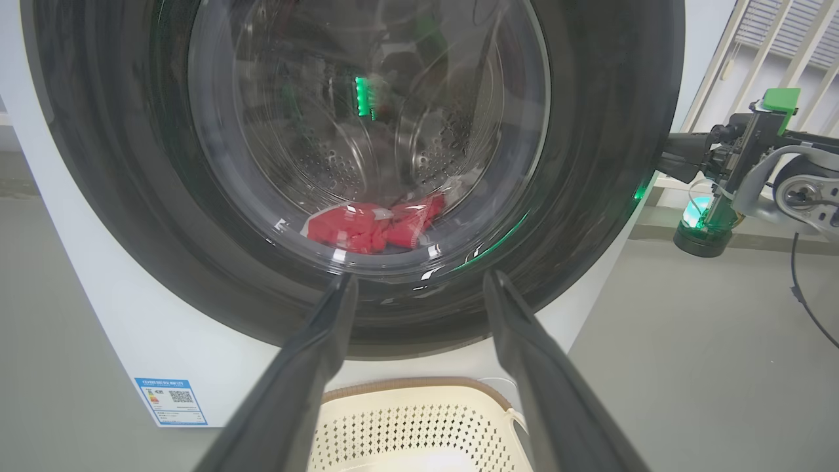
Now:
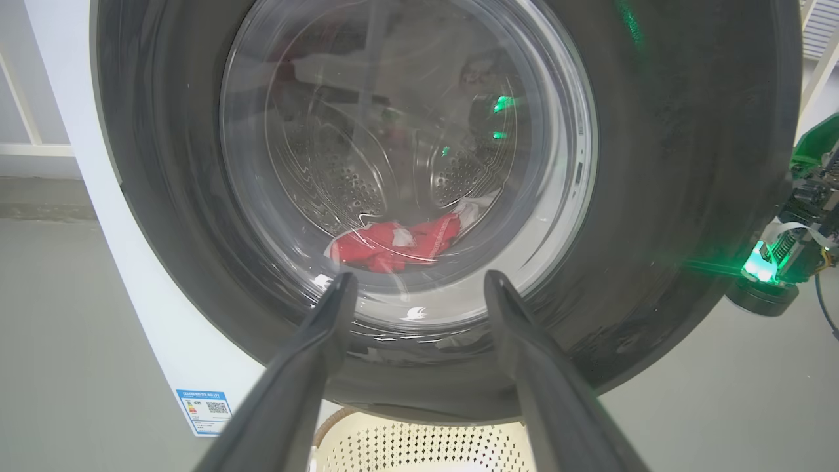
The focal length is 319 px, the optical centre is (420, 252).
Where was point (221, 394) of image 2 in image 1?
[186, 383]
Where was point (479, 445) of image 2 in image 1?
[459, 431]
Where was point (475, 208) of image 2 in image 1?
[459, 185]
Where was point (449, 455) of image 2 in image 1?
[429, 441]
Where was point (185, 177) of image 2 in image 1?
[144, 136]
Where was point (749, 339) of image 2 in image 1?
[713, 327]
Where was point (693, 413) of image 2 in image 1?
[662, 397]
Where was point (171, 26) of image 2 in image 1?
out of view
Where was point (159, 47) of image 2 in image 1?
out of view
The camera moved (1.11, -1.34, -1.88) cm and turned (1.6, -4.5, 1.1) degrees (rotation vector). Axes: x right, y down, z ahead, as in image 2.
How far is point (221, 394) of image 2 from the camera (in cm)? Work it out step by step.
Match in image 1: (186, 383)
Lens distortion: small
Without the rotation = (186, 383) rotated by (-1.6, 4.5, -1.1) degrees = (223, 390)
Parallax in y = 390 - 394 = -4 px, too small to triangulate
Depth by eye: about 43.5 cm
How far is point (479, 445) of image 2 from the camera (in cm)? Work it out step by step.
Match in image 1: (459, 431)
Lens distortion: small
Without the rotation = (459, 431) rotated by (-1.6, 4.5, -1.1) degrees = (489, 444)
Parallax in x = 489 - 479 = 10 px
Pixels from centre = 489 - 420 = 69 px
Depth = (focal length * move right - pixels from centre * move ahead) / parallax = (319 * 1.11 - 69 * (-1.88)) / 10 = (354.09 - (-129.72)) / 10 = 483.81 / 10 = 48.4 cm
